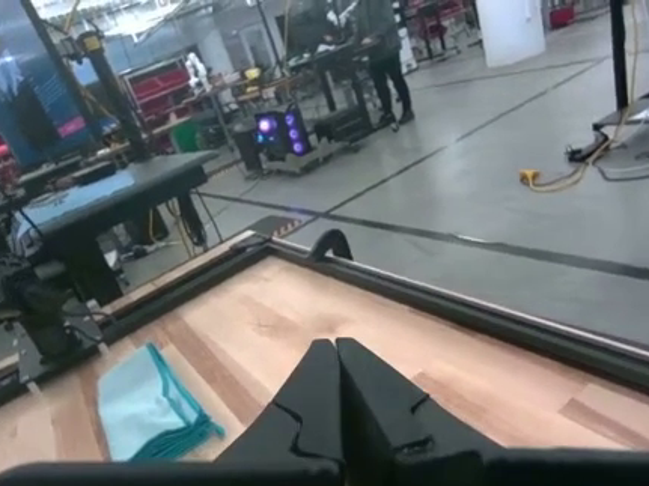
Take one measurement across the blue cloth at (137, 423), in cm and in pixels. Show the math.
Real size ~ 9.5 cm
Edges: (108, 446), (184, 389)
Apparent size = sqrt((184 - 108)**2 + (446 - 389)**2) = 95 px
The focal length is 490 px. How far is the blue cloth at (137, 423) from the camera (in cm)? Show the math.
Distance = focal length * real size / apparent size = 490 * 9.5 / 95 = 49.0 cm
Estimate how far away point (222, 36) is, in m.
4.804
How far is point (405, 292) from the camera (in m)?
0.561
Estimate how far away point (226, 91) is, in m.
5.065
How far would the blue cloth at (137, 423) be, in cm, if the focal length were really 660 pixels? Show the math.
Distance = focal length * real size / apparent size = 660 * 9.5 / 95 = 66.0 cm
